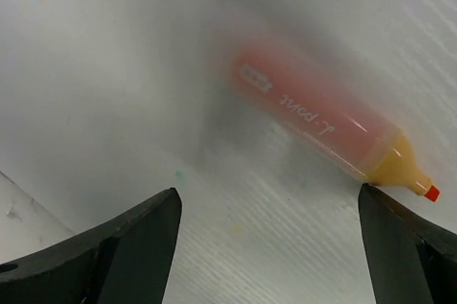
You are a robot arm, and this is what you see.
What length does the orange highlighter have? 9.1cm
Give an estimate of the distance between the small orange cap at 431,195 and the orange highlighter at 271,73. 7.5cm
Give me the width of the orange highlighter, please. 2.3cm
